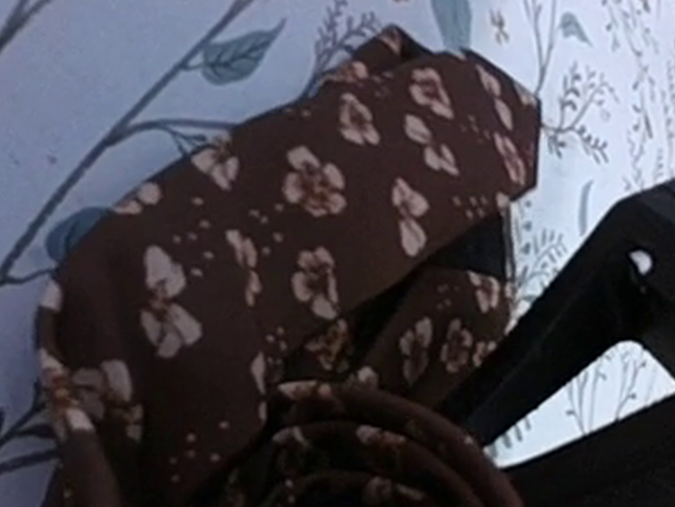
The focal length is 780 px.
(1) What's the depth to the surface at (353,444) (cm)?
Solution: 10.2 centimetres
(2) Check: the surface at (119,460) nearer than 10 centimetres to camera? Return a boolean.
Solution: True
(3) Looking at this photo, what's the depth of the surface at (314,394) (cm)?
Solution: 10.3 centimetres
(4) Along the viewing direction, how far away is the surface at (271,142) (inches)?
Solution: 4.3 inches
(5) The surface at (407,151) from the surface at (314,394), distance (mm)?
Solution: 43 millimetres
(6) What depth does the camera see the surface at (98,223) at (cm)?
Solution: 9.3 centimetres
